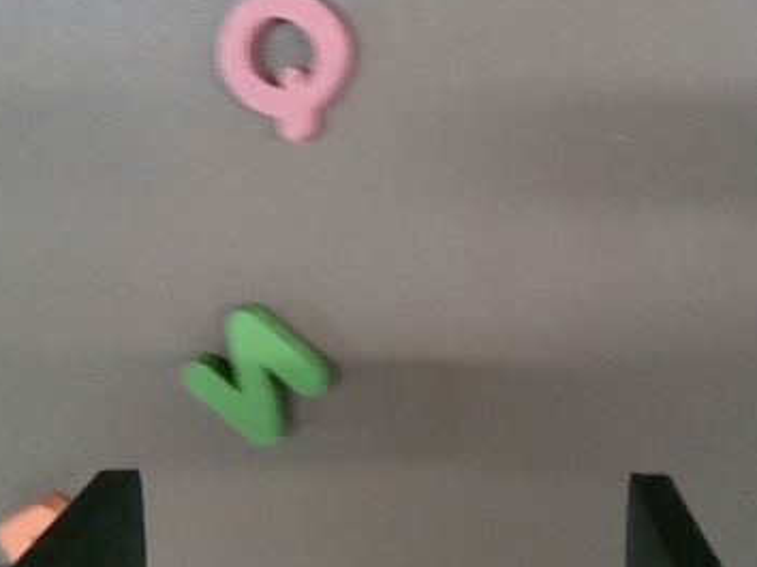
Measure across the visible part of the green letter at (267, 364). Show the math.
True span ≈ 3.2 cm
Edges: (224, 418), (294, 331)
Span in pixels = √((294 − 224)² + (418 − 331)²) = 112 px
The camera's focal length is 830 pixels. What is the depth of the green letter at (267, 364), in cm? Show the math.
Distance from the camera = focal length × true span / span in pixels = 830 × 3.2 / 112 = 23.7 cm
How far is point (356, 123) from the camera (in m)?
0.224
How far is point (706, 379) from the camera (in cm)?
23.2
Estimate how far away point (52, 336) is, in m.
0.240
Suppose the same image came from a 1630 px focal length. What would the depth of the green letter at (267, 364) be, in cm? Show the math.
Distance from the camera = focal length × true span / span in pixels = 1630 × 3.2 / 112 = 46.6 cm
